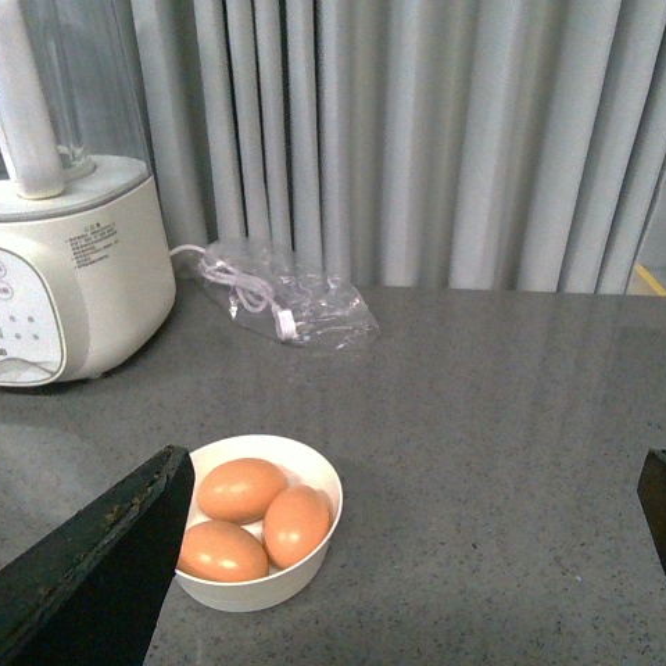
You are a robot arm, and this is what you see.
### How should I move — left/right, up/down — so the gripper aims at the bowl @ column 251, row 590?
68 millimeters left, 198 millimeters down

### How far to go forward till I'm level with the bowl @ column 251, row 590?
around 115 millimeters

